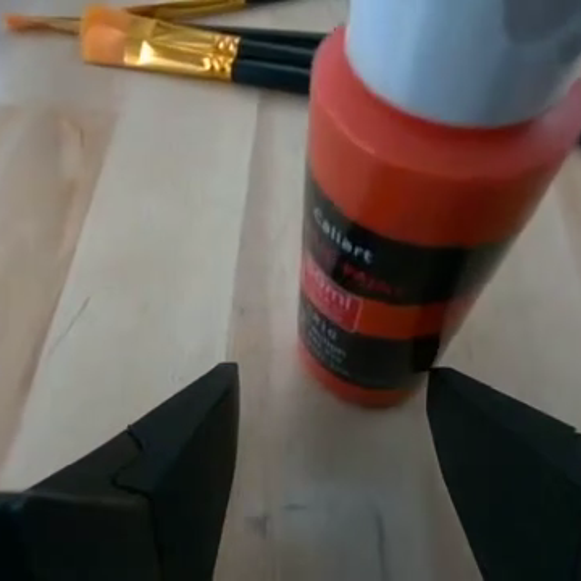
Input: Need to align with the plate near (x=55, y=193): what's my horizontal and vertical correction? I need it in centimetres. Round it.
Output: No plate in view.
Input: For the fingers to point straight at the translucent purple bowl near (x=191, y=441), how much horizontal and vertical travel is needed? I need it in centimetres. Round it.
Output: No translucent purple bowl in this image.
